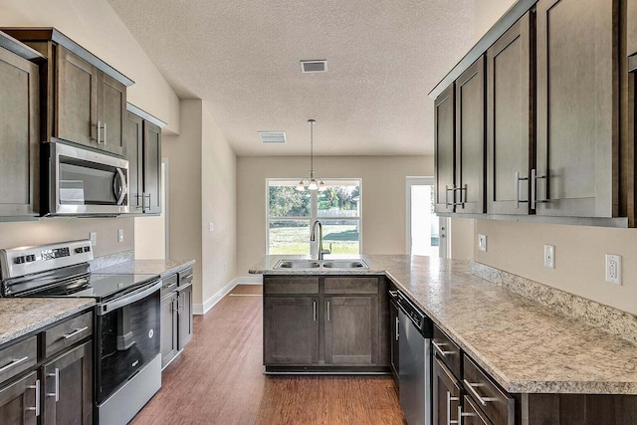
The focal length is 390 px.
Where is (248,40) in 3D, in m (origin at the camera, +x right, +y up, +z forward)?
(-0.70, 1.73, 3.88)

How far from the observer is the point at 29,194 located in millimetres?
2084

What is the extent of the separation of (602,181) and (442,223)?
6.35m

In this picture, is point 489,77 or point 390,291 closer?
point 489,77

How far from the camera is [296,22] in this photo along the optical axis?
11.8 feet

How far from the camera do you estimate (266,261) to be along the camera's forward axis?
3.74m

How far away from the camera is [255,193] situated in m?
7.31

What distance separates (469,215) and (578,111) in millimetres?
1014

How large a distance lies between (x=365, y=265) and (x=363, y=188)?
3.95m

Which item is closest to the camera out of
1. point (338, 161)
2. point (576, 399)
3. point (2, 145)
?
point (576, 399)

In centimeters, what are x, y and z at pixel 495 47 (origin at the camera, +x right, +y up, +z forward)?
(86, 80, 188)

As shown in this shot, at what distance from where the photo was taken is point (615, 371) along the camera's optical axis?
45.8 inches

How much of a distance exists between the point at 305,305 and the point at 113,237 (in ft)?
6.29

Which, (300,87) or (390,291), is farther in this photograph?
(300,87)

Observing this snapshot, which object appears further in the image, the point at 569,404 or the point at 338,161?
the point at 338,161

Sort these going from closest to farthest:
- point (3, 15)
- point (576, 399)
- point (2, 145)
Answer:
point (576, 399)
point (2, 145)
point (3, 15)

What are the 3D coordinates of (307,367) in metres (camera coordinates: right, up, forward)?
(-0.10, -1.30, 3.24)

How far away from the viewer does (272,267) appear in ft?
11.0

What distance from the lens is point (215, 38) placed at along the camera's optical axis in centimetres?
389

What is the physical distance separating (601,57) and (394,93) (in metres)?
3.79

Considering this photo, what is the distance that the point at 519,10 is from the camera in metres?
1.63

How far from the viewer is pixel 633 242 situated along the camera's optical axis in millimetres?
1430

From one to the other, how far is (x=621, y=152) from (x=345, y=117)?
15.2 feet
